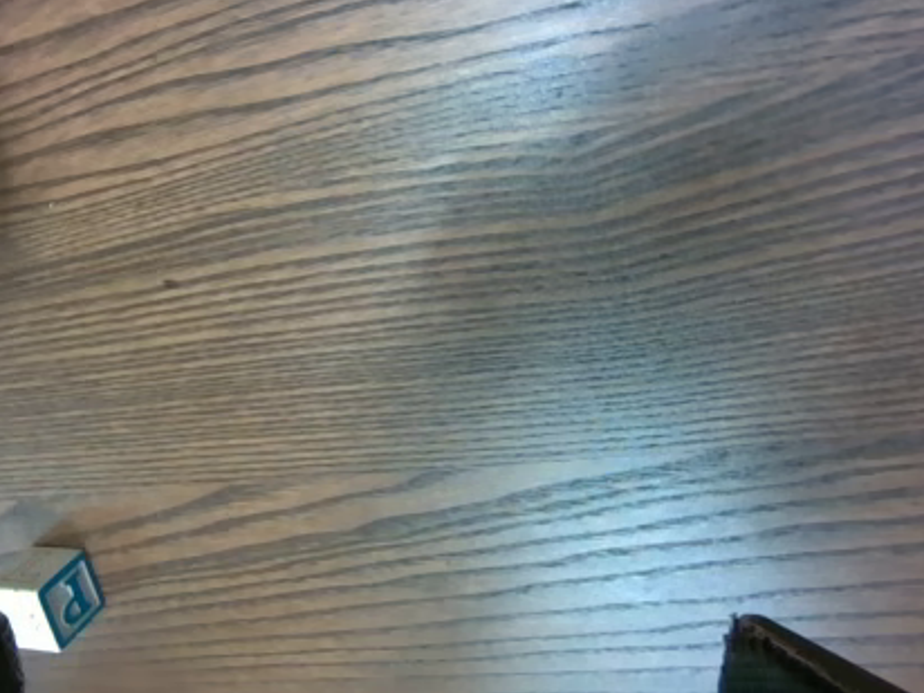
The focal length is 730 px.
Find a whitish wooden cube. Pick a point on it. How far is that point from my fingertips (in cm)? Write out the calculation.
Where the fingertips would meet: pixel (364, 654), depth ≈ 9.5 cm
Whitish wooden cube: pixel (45, 593), depth ≈ 27.9 cm
Forward = object depth - fingertip depth = 27.9 - 9.5 = 18.4 cm
Right of the fingertips ≈ -12.3 cm
Down from the fingertips ≈ 4.5 cm
Total distance = √(forward² + right² + down²) = √(18.4² + (-12.3)² + 4.5²) = 22.6 cm
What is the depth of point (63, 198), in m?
0.237
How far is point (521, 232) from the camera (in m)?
0.195
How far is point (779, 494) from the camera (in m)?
0.200
